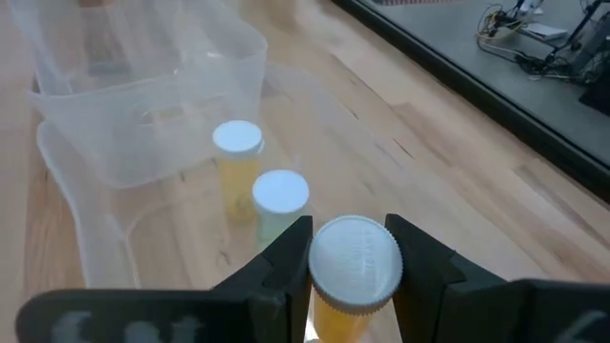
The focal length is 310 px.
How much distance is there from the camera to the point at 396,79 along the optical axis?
37.5cm

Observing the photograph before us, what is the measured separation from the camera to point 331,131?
295 mm

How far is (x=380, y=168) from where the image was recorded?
26.8cm

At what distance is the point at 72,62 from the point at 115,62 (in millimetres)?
40

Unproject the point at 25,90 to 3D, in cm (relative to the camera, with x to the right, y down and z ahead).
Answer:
(-25.5, -7.5, 27.9)

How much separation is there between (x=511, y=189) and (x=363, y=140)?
13.5 centimetres

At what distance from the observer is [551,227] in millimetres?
246

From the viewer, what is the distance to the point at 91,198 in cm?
21.2

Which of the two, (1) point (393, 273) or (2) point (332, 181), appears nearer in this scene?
(1) point (393, 273)

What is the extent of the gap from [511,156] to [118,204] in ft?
1.124

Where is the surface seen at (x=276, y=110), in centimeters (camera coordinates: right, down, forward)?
(-2.9, -6.1, 30.5)

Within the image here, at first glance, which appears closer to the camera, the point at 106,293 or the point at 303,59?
the point at 106,293

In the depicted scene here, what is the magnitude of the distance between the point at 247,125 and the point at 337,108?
0.161m

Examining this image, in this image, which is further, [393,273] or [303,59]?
[303,59]

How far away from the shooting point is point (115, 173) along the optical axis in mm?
210

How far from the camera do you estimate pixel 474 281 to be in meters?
0.060

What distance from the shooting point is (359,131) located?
0.984ft

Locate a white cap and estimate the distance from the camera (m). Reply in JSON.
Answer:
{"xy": [355, 259], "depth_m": 0.084}
